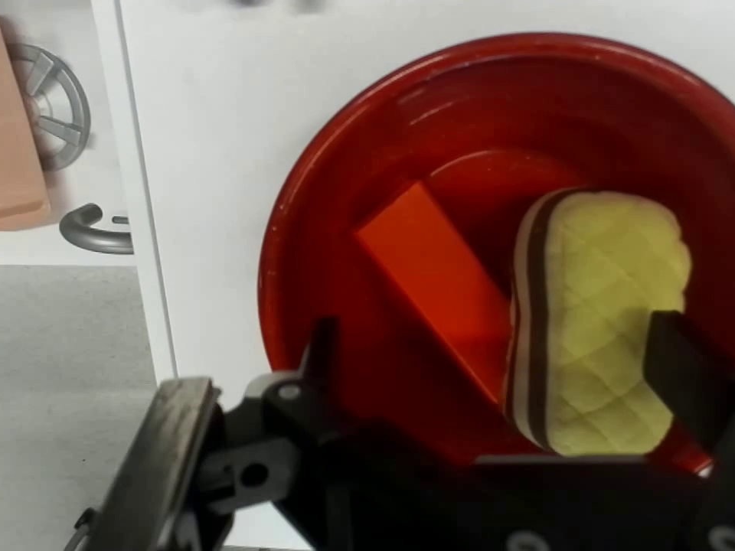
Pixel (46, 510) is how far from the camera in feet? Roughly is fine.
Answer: 5
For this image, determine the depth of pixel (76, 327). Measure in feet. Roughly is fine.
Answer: 4
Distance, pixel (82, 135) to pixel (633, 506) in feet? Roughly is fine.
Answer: 2
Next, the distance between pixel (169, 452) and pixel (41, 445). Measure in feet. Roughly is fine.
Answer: 5
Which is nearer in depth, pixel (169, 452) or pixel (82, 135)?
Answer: pixel (169, 452)
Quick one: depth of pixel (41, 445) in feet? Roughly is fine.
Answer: 4
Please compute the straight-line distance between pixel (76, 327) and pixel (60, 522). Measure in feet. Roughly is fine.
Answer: 2
